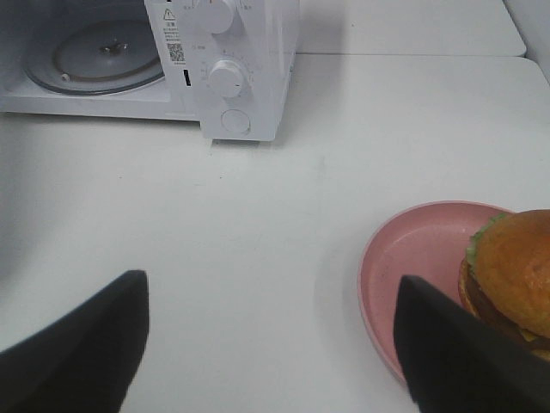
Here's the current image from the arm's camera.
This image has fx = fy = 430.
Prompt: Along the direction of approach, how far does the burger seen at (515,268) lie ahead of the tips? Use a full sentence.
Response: The along-axis distance from the fingertips to the burger seen at (515,268) works out to 155 millimeters.

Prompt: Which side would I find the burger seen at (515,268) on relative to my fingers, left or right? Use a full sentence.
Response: The lateral correction needed for the burger seen at (515,268) is to the right.

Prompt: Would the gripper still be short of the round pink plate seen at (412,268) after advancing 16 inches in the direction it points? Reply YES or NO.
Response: NO

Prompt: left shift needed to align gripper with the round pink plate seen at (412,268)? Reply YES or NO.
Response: NO

